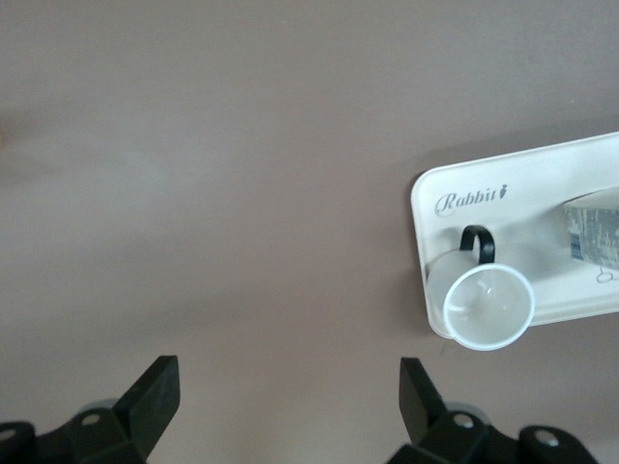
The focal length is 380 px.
**Along the gripper's pointing direction, would the cup @ column 488, row 307 lie beyond a 100 mm advance?**
Yes

**Where is the carton @ column 592, row 232 relative to my fingertips, in my own frame? Use mm.**
Right by 308 mm; up by 46 mm; forward by 237 mm

**whats the distance to the tray @ column 455, row 192 from the gripper fingers
Use mm.**
357 mm

**Which side would I find the cup @ column 488, row 307 on relative to my fingers, left or right?**
Right

